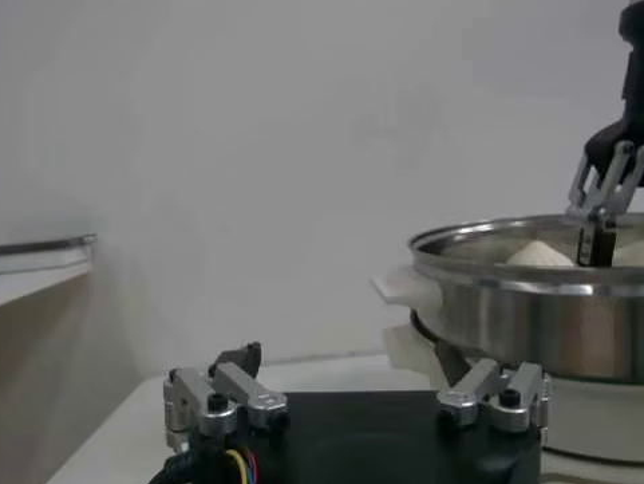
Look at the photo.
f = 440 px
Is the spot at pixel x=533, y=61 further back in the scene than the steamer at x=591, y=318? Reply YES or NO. YES
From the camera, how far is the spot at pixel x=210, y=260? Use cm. 71.5 cm
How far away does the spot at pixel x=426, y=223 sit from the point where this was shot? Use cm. 69.5 cm
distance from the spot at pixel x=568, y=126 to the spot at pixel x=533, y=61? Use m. 0.111 m
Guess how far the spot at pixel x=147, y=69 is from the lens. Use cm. 67.0 cm
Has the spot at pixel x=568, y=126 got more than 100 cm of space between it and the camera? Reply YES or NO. NO
